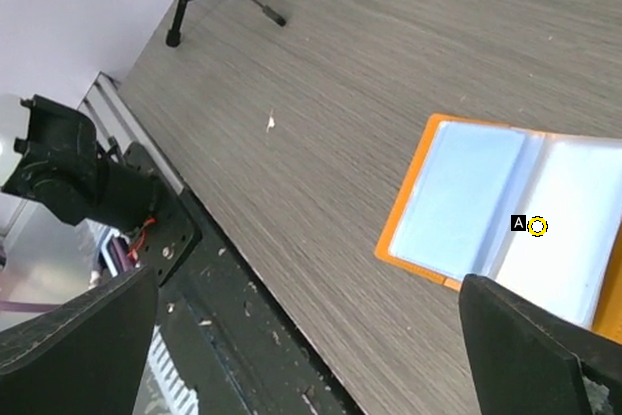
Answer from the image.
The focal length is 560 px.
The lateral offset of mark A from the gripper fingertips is 12.2 centimeters right.
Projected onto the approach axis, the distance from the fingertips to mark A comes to 10.5 centimeters.
